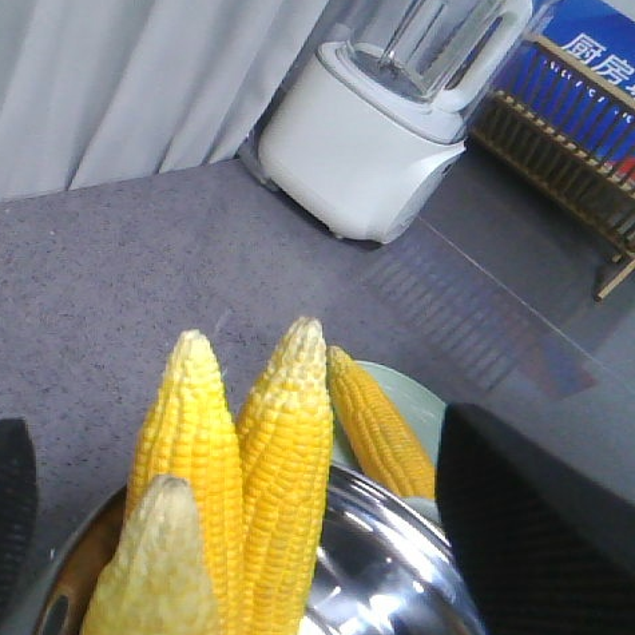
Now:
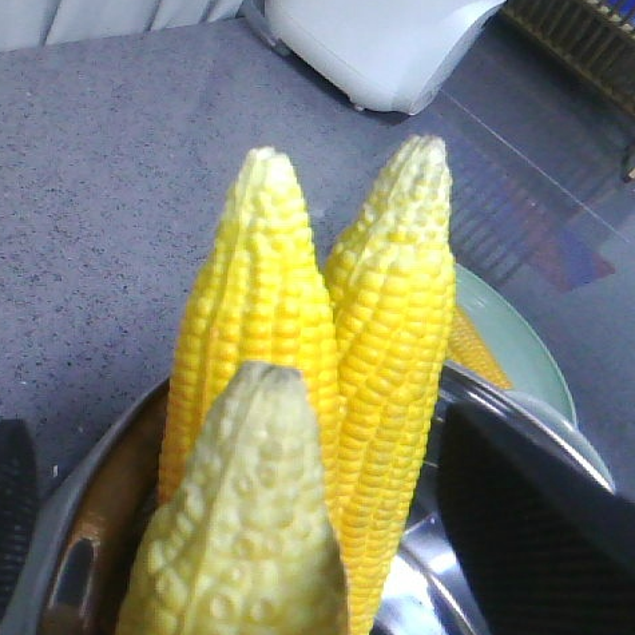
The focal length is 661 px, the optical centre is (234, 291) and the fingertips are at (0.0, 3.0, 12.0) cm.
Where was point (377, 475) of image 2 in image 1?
[278, 558]
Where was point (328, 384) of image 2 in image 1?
[231, 488]
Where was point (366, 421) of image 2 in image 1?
[269, 517]
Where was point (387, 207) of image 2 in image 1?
[281, 365]
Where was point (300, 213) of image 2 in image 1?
[212, 373]
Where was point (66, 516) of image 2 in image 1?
[50, 578]
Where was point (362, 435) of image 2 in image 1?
[266, 527]
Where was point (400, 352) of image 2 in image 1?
[290, 467]
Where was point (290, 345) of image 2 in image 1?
[203, 462]
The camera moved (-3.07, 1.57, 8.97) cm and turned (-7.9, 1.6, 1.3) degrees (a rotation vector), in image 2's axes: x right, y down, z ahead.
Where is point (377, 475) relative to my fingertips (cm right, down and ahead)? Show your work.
Same point in image 1: (278, 558)
Lens distortion: small
With the camera's turn undone = (278, 558) rotated by (7.9, -1.6, -1.3) degrees = (263, 456)
Shift in x = 263 - 377 = -114 px
Pixels from centre = 263 - 234 = 29 px
Depth = (focal length · move right - pixels from centre · move ahead) / shift = (661 · (-3.07) - 29 · 8.97) / (-114) = (-2029.27 - 260.13) / (-114) = -2289.4 / (-114) = 20.1 cm
Right of the camera = (x - centre x) · depth / focal length = (377 - 234) · 20.1 / 661 = 4.3 cm
Down from the camera = (y - centre y) · depth / focal length = (475 - 291) · 20.1 / 661 = 5.6 cm
From the fingertips = (right, down, depth) - fingertips = (4.3, 5.6, 20.1) - (0.0, 3.0, 12.0) = (4.3, 2.6, 8.1) cm
Between the fingers? no
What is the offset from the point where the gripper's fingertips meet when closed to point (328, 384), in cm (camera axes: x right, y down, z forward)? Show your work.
Same point in image 1: (231, 488)
Lens distortion: small
With the camera's turn undone = (231, 488) rotated by (7.9, -1.6, -1.3) degrees = (216, 392)
Shift in x = 216 - 328 = -112 px
Pixels from centre = 216 - 234 = -18 px
Depth = (focal length · move right - pixels from centre · move ahead) / shift = (661 · (-3.07) - (-18) · 8.97) / (-112) = (-2029.27 - (-161.46)) / (-112) = -1867.81 / (-112) = 16.7 cm
Right of the camera = (x - centre x) · depth / focal length = (328 - 234) · 16.7 / 661 = 2.4 cm
Down from the camera = (y - centre y) · depth / focal length = (384 - 291) · 16.7 / 661 = 2.3 cm
From the fingertips = (right, down, depth) - fingertips = (2.4, 2.3, 16.7) - (0.0, 3.0, 12.0) = (2.4, -0.7, 4.7) cm
Between the fingers? no
